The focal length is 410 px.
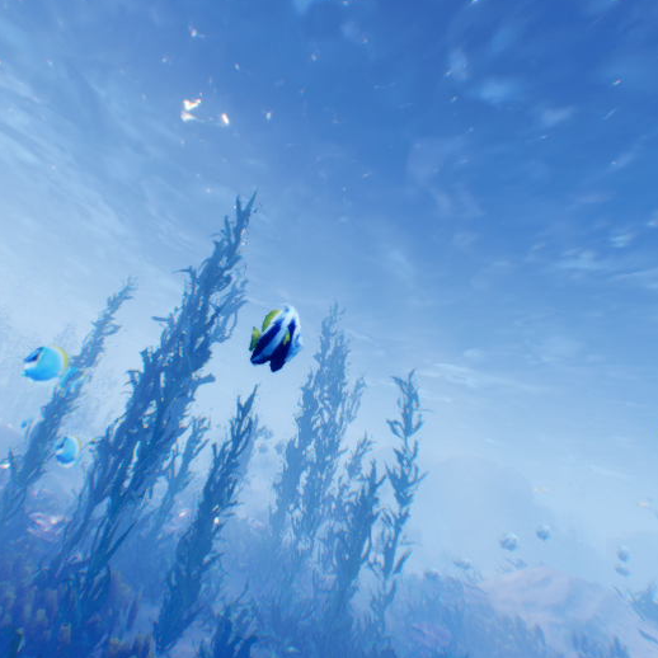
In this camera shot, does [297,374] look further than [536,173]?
Yes

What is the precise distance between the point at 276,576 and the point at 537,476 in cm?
5297

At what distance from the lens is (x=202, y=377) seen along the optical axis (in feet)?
38.1

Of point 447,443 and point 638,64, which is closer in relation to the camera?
point 638,64

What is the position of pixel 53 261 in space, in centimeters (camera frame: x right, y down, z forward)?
(-2167, -541, 3024)

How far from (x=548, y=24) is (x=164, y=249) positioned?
65.6ft

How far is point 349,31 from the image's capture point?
8712mm

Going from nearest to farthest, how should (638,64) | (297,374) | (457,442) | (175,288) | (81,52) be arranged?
(638,64) < (81,52) < (175,288) < (297,374) < (457,442)

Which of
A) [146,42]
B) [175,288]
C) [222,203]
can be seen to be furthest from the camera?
[175,288]

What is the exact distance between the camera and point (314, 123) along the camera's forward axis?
1137 cm

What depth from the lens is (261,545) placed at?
36.6 feet

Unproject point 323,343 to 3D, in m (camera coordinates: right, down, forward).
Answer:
(-0.23, 0.43, 13.30)

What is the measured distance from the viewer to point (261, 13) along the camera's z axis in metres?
8.79

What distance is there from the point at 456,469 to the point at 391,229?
28.4 m

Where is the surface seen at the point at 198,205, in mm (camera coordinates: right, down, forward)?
(-5696, -5434, 17029)

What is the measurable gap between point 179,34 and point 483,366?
73.3 ft

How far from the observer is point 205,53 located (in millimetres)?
10101

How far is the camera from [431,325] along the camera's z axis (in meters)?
21.9

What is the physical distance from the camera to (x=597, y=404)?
25647 millimetres

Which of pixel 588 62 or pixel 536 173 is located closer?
pixel 588 62

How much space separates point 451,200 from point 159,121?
32.6ft

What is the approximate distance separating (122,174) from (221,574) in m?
15.4

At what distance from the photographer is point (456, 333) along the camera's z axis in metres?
21.9
